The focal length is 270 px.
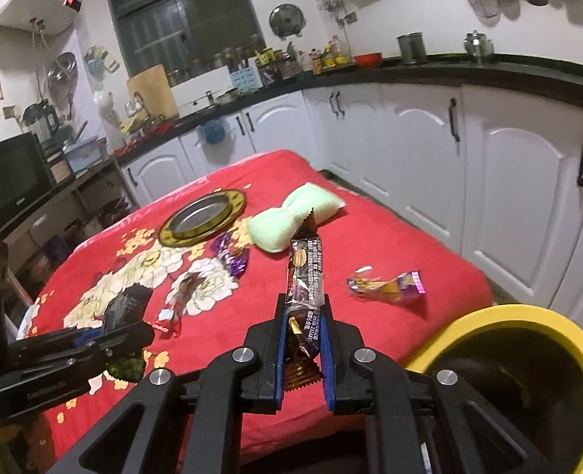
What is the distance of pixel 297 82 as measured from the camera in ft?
5.04

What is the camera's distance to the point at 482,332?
0.736 feet

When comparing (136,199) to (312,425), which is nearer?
(312,425)

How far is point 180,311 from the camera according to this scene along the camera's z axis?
1.031 feet

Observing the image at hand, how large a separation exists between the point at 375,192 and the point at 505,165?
2.716 feet

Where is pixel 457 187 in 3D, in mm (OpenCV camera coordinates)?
(518, -157, 717)

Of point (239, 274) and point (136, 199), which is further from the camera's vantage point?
point (136, 199)

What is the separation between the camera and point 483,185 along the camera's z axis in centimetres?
60.4

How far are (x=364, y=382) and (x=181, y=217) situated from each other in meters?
0.55

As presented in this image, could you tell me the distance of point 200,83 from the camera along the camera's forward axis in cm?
181.7

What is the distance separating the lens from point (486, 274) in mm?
713

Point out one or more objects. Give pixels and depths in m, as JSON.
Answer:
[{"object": "long brown chocolate-bar wrapper", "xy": [305, 273], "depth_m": 0.117}]

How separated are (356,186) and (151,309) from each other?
136.7 cm

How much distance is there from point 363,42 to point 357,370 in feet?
6.64

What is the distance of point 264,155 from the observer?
2.279 feet

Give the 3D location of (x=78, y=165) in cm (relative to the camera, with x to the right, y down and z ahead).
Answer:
(-108.7, -35.8, 101.1)

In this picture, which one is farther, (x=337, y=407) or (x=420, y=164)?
(x=420, y=164)

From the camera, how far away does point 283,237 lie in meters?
0.35
